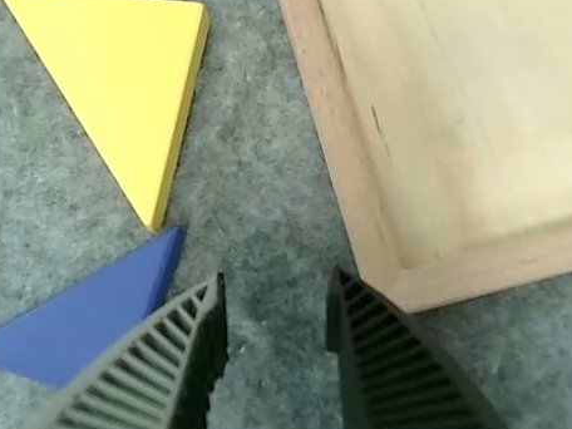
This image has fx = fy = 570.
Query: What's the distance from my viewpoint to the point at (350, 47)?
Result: 15.3 centimetres
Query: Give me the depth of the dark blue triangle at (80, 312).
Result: 13.8 centimetres
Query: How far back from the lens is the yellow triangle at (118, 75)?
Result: 15.3 centimetres
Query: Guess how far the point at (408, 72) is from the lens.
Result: 14.9 centimetres
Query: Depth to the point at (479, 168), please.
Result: 14.3 centimetres
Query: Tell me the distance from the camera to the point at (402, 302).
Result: 13.7 centimetres
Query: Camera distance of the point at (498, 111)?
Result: 14.5 centimetres
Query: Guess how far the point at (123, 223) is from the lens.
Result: 15.2 centimetres
